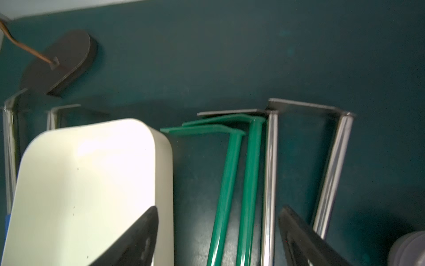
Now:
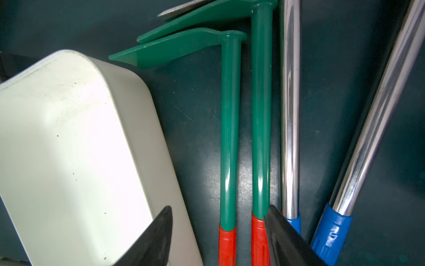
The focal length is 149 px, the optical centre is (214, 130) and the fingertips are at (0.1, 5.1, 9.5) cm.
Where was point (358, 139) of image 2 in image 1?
[315, 217]
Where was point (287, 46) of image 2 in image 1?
[270, 144]
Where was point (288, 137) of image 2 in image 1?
[268, 206]
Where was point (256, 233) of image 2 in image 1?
out of view
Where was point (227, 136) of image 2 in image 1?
[223, 196]
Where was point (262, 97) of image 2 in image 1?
[252, 173]
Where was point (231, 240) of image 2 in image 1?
out of view
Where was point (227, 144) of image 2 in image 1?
[222, 203]
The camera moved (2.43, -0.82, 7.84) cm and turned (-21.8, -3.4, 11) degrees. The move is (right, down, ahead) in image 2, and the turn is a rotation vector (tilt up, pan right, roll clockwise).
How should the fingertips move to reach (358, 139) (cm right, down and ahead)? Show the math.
Match in image 1: (315, 217)
Lens distortion: small
Corrected for the turn = (315, 217) rotated by (21.8, 3.4, -11) degrees = (325, 135)
Disparity in x = 325 - 358 = -33 px
Pixels from centre = 325 - 214 = 111 px
Depth = (focal length * move right - pixels from centre * move ahead) / disparity = (149 * 2.43 - 111 * 7.84) / (-33) = (362.07 - 870.24) / (-33) = -508.17 / (-33) = 15.4 cm
Right of the camera = (x - centre x) * depth / focal length = (358 - 214) * 15.4 / 149 = 14.9 cm
Down from the camera = (y - centre y) * depth / focal length = (139 - 130) * 15.4 / 149 = 0.9 cm
Offset = (right, down, depth) - fingertips = (14.9, 0.9, 15.4) - (0.1, 5.1, 9.5) = (14.8, -4.2, 5.9) cm
Would closing now pinch that exact spot? no
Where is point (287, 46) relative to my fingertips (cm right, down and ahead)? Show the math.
Match in image 1: (270, 144)
Lens distortion: small, but non-square pixels can throw off triangulation
Depth by eye ~ 15.2 cm
Right of the camera ~ 7.5 cm
Down from the camera ~ -8.0 cm
Offset = (right, down, depth) - fingertips = (7.5, -8.0, 15.2) - (0.1, 5.1, 9.5) = (7.4, -13.1, 5.7) cm
Would closing now pinch that exact spot? no
